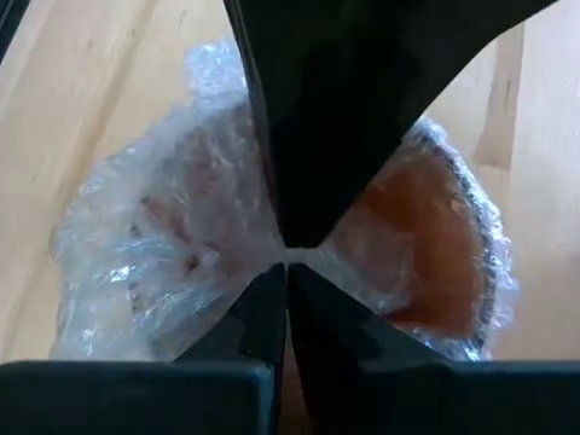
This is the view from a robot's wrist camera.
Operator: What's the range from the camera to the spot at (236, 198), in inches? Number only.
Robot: 4.9
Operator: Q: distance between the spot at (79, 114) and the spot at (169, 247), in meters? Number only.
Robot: 0.098
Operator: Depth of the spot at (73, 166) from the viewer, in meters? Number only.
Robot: 0.171
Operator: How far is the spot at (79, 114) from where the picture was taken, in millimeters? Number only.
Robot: 174
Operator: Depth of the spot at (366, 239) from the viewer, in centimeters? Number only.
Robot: 12.7
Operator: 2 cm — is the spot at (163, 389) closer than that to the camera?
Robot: No
